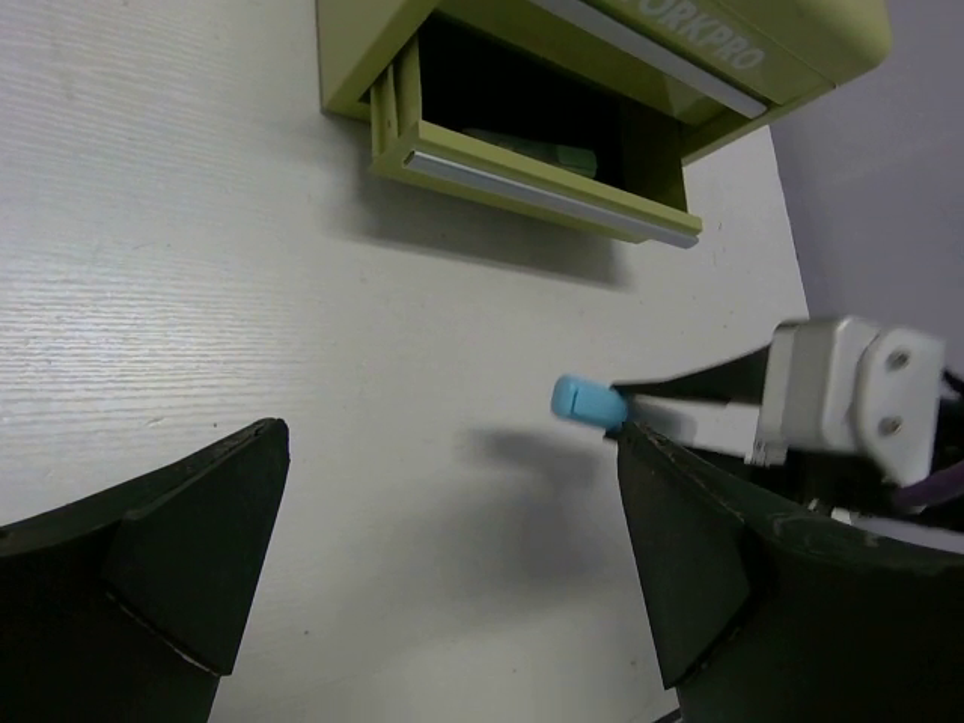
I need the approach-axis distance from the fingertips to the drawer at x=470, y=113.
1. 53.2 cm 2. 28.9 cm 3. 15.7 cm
2.

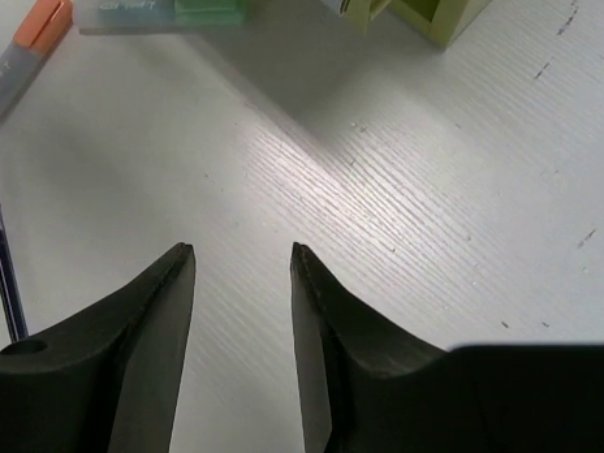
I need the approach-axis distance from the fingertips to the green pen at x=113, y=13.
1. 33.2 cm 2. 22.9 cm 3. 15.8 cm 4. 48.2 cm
2.

